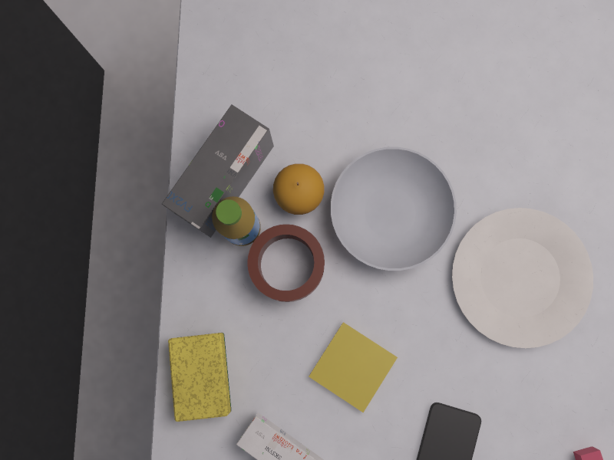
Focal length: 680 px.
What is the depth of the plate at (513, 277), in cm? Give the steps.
Real size ~ 19.3 cm
Endpoints: (452, 277), (592, 277)
Apparent size = 592 - 452 = 140 px
Distance from the camera = focal length * real size / apparent size = 680 * 19.3 / 140 = 93.7 cm
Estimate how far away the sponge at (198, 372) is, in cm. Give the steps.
Real size ~ 10.9 cm
Endpoints: (195, 335), (203, 418)
Apparent size = sqrt((203 - 195)**2 + (418 - 335)**2) = 83 px
Distance from the camera = focal length * real size / apparent size = 680 * 10.9 / 83 = 89.3 cm
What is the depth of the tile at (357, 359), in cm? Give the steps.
Real size ~ 8.8 cm
Endpoints: (335, 394), (370, 340)
Apparent size = sqrt((370 - 335)**2 + (394 - 340)**2) = 64 px
Distance from the camera = focal length * real size / apparent size = 680 * 8.8 / 64 = 93.5 cm
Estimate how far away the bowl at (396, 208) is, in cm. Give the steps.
Real size ~ 17.1 cm
Endpoints: (331, 208), (456, 208)
Apparent size = 456 - 331 = 125 px
Distance from the camera = focal length * real size / apparent size = 680 * 17.1 / 125 = 93.0 cm
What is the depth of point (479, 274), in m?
0.946
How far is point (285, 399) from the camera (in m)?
0.934
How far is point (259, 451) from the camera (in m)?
0.888
